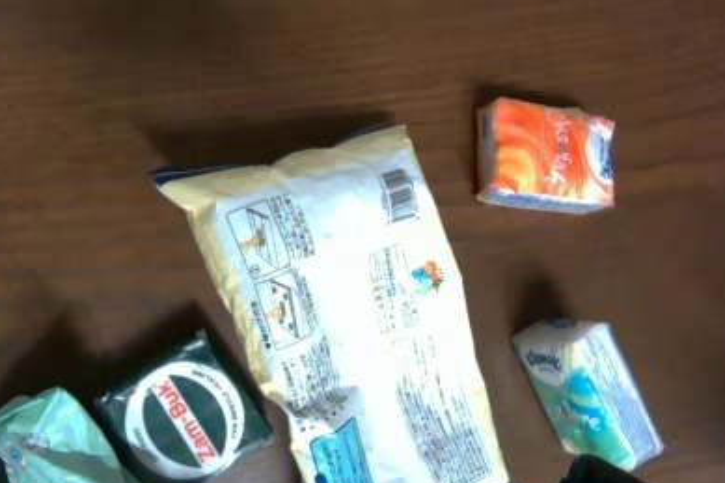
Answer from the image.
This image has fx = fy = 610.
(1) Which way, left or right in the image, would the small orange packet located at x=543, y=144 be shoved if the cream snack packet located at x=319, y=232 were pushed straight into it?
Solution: right
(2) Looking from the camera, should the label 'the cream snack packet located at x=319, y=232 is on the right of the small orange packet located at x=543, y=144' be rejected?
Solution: yes
